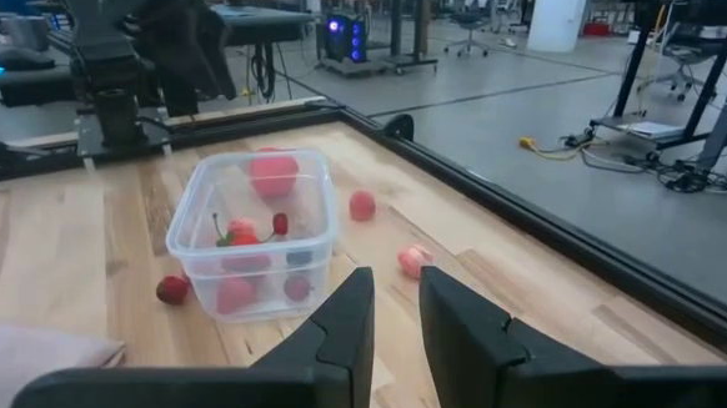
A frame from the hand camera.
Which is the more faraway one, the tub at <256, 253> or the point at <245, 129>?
the point at <245, 129>
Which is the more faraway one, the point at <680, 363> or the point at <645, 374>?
the point at <680, 363>
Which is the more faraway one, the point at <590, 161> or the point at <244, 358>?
the point at <590, 161>
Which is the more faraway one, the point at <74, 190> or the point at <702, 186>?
the point at <702, 186>
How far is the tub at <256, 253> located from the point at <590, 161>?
115.6 inches
